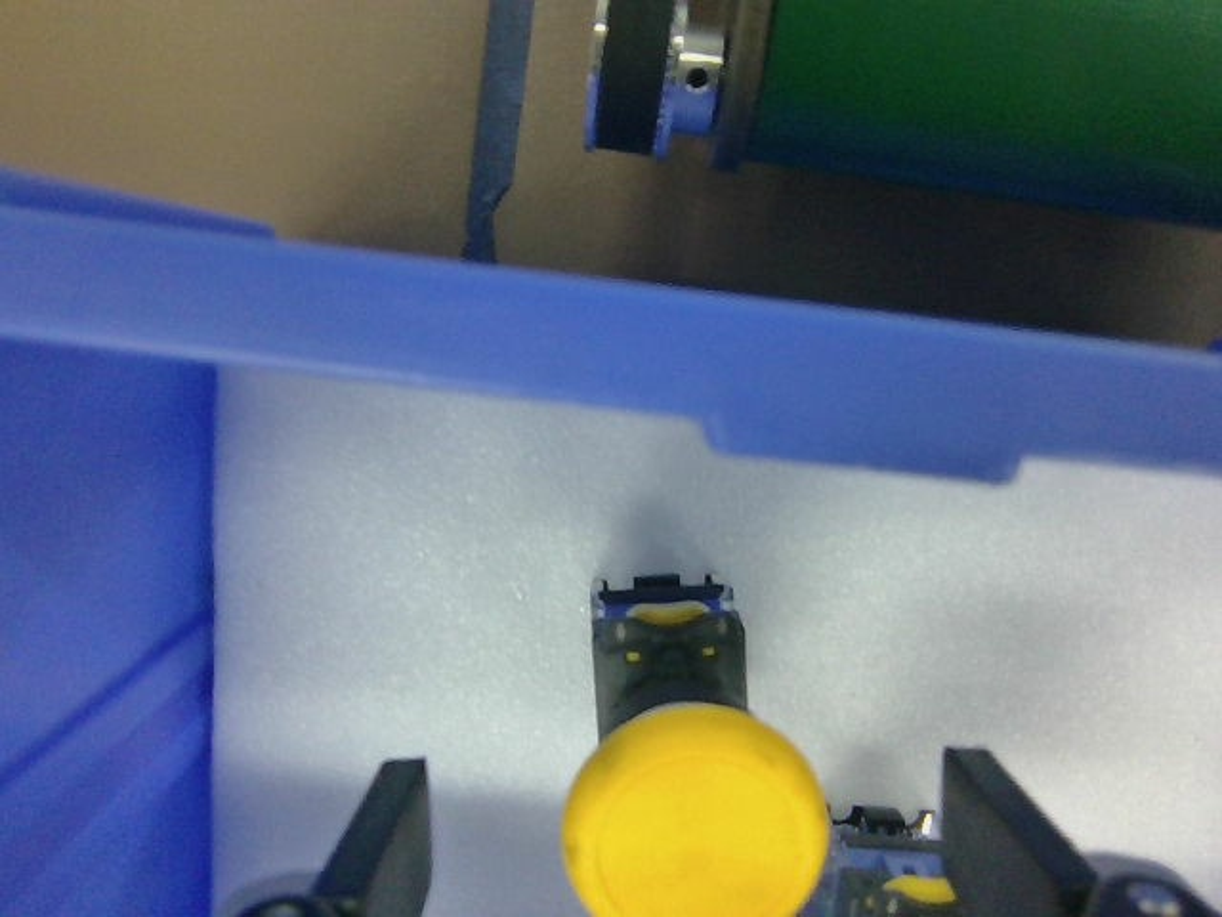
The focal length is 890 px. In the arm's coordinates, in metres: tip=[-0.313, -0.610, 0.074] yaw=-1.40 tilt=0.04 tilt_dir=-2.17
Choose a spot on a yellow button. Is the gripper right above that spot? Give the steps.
Yellow button: pixel (697, 810)
Going straight down, the gripper lands at: (680, 778)
Gap right in the image ~ -0.001 m
Gap up in the image ~ 0.013 m, after correcting for the viewing angle (in raw pixels, the point is below the landing spot)
Image right, in the arm's axes = (cos(yaw), sin(yaw)) = (cos(-1.40), sin(-1.40)) = (0.170, -0.985)
Image up, in the arm's axes = (-sin(yaw), cos(yaw)) = (0.985, 0.170)
Move = gap right * image right + gap up * image up = -0.001 * (0.170, -0.985) + 0.013 * (0.985, 0.170) = (0.013, 0.003) m
Goal = tip + move = (-0.313, -0.610) + (0.013, 0.003) = (-0.300, -0.607) m
Length of the move = sqrt(0.013**2 + 0.003**2) = 0.013 m
Lined up (within 0.02 m)? 0.013 < 0.02, so yes
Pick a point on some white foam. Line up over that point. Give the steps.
White foam: pixel (413, 539)
Going straight down, the gripper lands at: (680, 778)
Gap right in the image ~ -0.056 m
Gap up in the image ~ 0.035 m
Image right, in the arm's axes = (cos(yaw), sin(yaw)) = (cos(-1.40), sin(-1.40)) = (0.170, -0.985)
Image up, in the arm's axes = (-sin(yaw), cos(yaw)) = (0.985, 0.170)
Move = gap right * image right + gap up * image up = -0.056 * (0.170, -0.985) + 0.035 * (0.985, 0.170) = (0.025, 0.061) m
Goal = tip + move = (-0.313, -0.610) + (0.025, 0.061) = (-0.288, -0.549) m
Length of the move = sqrt(0.025**2 + 0.061**2) = 0.066 m
Lined up already (within 0.02 m)? 0.066 >= 0.02, so no
